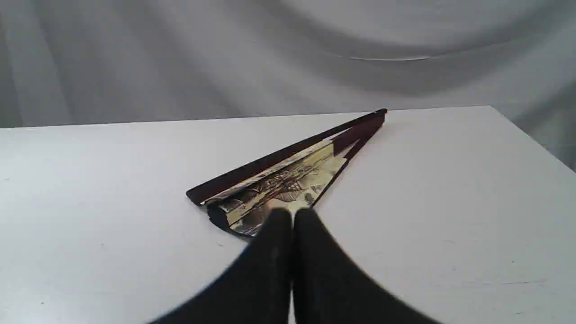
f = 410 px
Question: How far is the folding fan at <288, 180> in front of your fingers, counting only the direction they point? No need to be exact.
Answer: 0.34 m

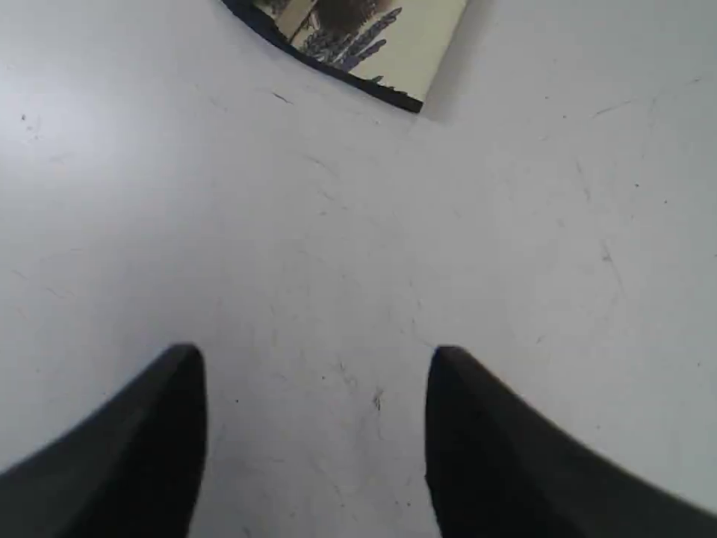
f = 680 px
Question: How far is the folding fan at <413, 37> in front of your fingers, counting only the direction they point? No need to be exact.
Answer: 0.17 m

